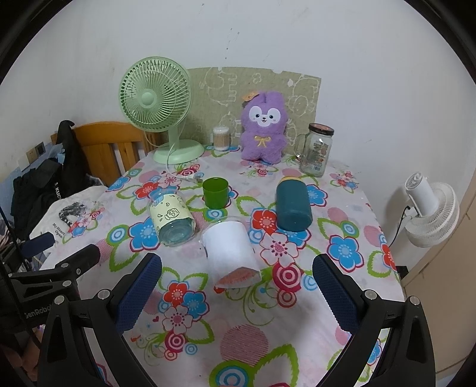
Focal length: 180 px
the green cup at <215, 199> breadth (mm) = 48
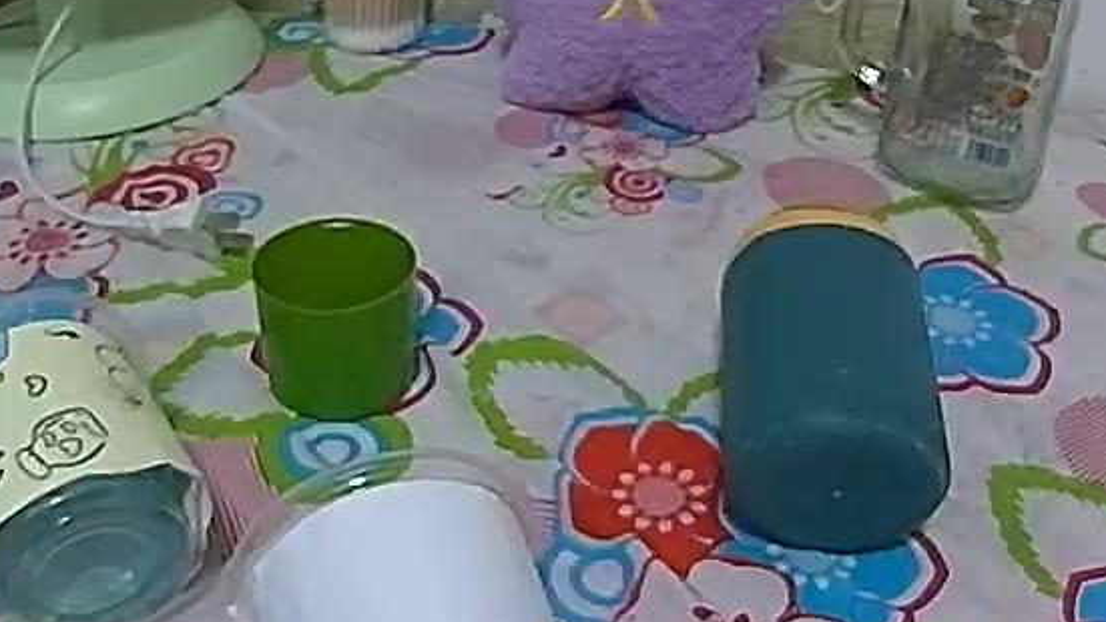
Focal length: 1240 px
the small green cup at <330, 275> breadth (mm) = 48
